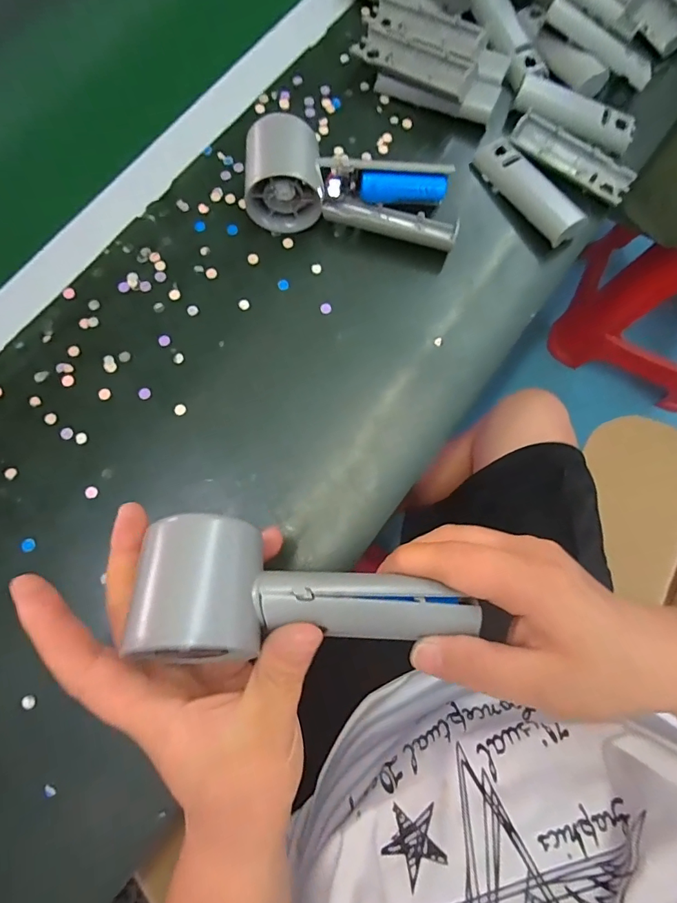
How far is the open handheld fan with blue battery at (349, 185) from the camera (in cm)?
34.2
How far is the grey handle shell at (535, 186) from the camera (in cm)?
36.2
